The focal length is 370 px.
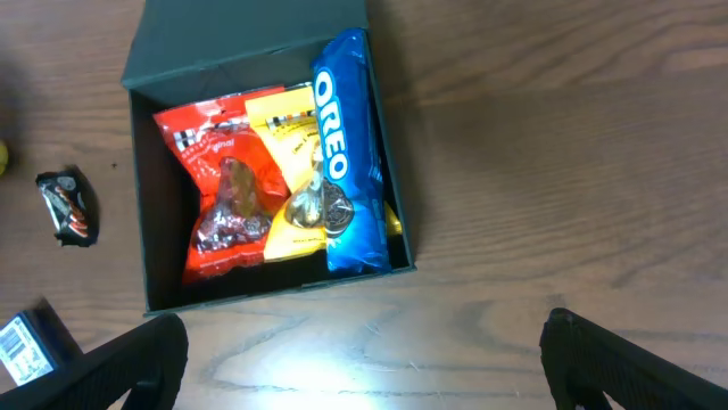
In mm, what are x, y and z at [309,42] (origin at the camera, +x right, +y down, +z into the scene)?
(-38, -121, 278)

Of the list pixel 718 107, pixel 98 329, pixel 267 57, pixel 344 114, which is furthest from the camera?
pixel 98 329

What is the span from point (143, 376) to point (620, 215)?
0.35m

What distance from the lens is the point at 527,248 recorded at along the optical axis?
31.3 cm

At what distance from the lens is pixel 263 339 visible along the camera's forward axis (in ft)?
1.08

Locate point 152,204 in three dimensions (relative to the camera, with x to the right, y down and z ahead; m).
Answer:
(-0.163, 0.001, 0.288)

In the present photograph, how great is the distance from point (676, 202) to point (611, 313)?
0.11 metres

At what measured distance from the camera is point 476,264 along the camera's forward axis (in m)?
0.32

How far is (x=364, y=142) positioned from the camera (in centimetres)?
25.8

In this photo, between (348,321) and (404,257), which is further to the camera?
(348,321)

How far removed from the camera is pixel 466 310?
0.31m

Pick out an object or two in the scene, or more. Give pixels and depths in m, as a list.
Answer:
- yellow packet (284, 125): 0.304 m
- blue Oreo pack (346, 148): 0.255 m
- red packet (228, 181): 0.302 m

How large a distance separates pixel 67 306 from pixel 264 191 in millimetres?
232

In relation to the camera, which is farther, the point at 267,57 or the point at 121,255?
the point at 121,255

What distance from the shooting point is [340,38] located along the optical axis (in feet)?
0.89

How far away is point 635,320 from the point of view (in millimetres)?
295

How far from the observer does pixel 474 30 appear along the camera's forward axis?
346 mm

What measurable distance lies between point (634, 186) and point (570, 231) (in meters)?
0.07
